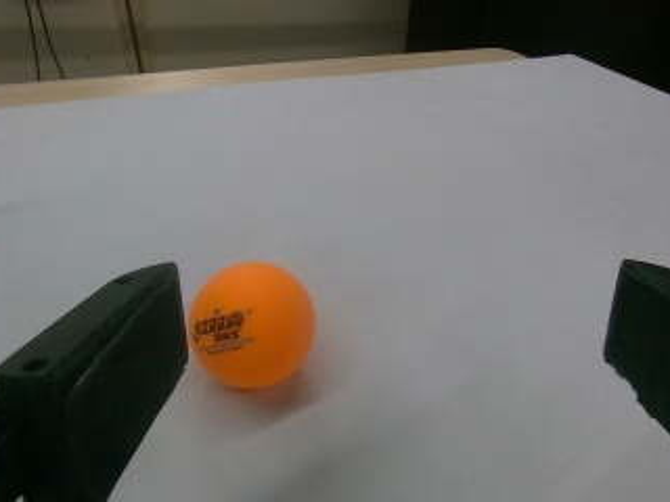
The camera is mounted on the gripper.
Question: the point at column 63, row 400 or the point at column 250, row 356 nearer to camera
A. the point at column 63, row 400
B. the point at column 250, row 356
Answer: A

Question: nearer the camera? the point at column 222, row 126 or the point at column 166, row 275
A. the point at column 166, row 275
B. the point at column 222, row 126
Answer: A

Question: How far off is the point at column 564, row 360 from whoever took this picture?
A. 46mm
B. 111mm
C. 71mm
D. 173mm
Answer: D

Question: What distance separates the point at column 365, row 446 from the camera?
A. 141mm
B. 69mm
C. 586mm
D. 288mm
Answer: A

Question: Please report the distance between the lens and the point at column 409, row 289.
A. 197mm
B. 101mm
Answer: A

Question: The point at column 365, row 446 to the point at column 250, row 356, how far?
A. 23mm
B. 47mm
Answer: B

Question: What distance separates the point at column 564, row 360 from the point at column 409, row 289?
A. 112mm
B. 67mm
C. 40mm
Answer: B

